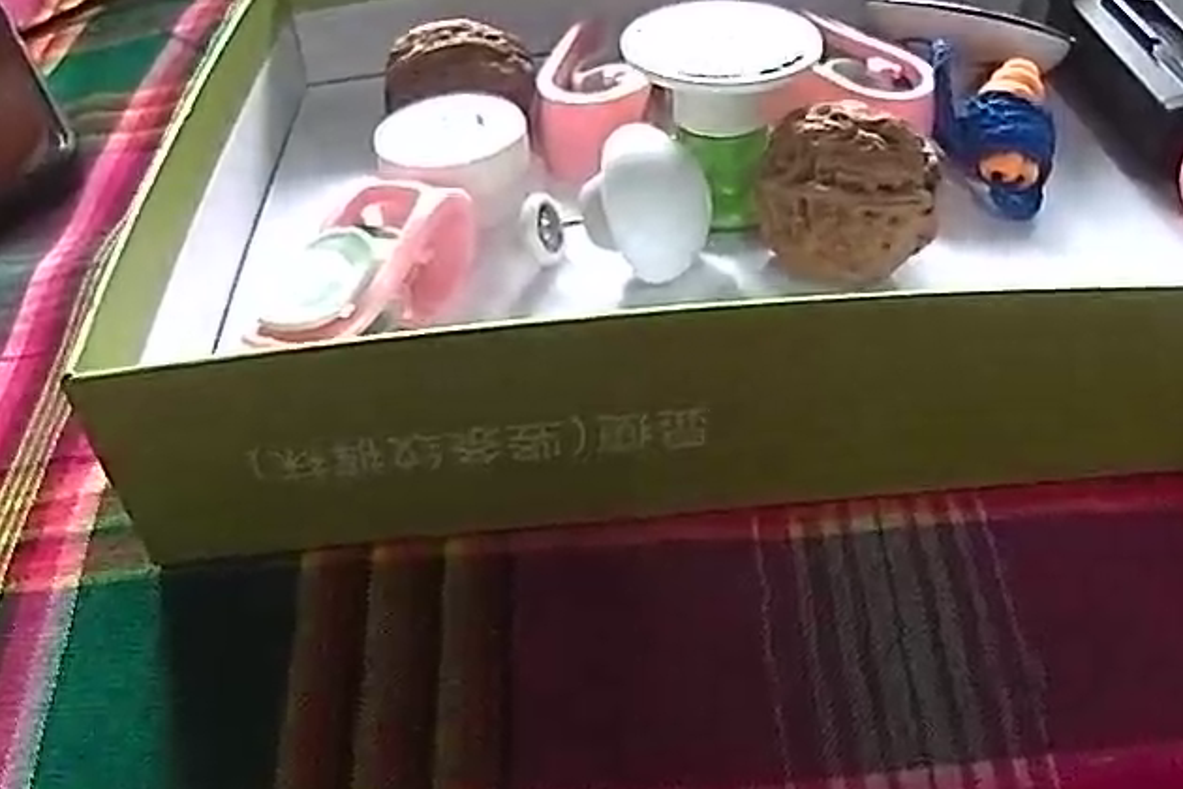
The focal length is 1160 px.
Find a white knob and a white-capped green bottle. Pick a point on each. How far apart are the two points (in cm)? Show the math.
White knob: at (658, 196), depth ≈ 17.5 cm
White-capped green bottle: at (723, 74), depth ≈ 17.5 cm
Difference in the image plane ≈ 2.4 cm
Depth difference = 17.5 - 17.5 = 0.0 cm
Distance = sqrt(difference in the image plane^2 + depth difference^2) = sqrt(2.4^2 + 0.0^2) = 2.4 cm
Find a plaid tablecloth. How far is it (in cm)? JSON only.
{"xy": [742, 712], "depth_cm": 14.1}
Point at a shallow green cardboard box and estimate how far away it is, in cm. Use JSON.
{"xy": [798, 412], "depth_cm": 14.5}
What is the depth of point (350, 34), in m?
0.23
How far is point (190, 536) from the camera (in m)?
0.15
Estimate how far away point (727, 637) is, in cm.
14.8
